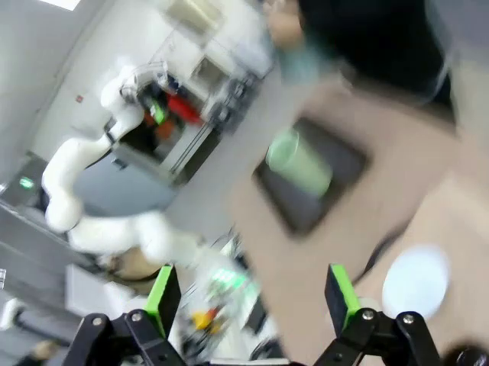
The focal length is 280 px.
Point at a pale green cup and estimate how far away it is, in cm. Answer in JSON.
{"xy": [301, 171], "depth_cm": 64.9}
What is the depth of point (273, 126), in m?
2.94
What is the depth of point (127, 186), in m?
3.93
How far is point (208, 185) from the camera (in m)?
3.48
